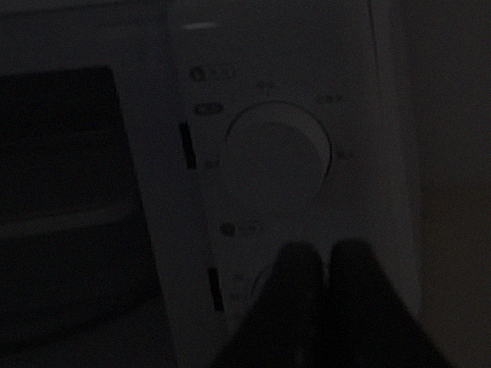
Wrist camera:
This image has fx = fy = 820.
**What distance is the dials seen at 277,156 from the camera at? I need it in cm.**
33.5 cm

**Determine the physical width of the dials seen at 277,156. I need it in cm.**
4.4 cm

